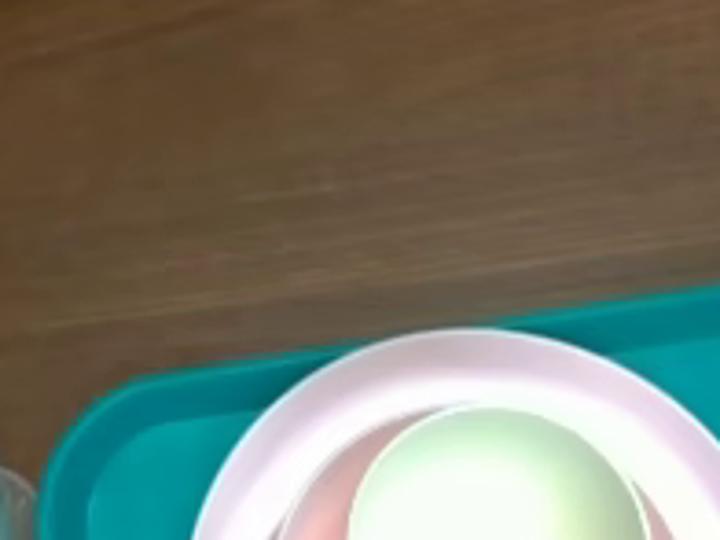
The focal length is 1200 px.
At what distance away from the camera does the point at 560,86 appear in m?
0.484

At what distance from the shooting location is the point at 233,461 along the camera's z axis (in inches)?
15.17

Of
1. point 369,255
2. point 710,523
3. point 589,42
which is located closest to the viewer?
point 710,523

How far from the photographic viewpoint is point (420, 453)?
31.9cm

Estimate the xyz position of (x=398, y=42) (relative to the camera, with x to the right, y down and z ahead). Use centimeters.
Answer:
(1.4, -9.1, 49.1)

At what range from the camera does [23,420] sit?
1.382 feet

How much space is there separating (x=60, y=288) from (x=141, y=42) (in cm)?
11.3

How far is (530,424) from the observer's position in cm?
32.0

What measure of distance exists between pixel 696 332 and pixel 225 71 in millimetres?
203

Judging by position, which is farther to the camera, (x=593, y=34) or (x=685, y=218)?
(x=593, y=34)

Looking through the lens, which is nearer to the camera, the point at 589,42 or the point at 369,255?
the point at 369,255

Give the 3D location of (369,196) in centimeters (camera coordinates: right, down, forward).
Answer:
(0.2, -2.7, 46.2)

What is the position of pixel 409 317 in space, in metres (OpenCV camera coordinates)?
(0.016, 0.018, 0.441)

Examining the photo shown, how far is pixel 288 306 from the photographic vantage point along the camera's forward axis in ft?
1.450

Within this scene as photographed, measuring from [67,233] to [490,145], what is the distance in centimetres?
16.5

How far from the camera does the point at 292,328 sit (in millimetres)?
439

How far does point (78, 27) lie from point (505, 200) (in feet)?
0.620

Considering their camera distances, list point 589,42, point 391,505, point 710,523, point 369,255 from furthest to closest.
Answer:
1. point 589,42
2. point 369,255
3. point 710,523
4. point 391,505

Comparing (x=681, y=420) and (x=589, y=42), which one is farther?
(x=589, y=42)

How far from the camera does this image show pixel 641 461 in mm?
398

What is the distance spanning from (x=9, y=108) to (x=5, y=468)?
15.5 cm

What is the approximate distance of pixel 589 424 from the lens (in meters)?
0.401

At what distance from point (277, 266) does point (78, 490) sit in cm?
11.2
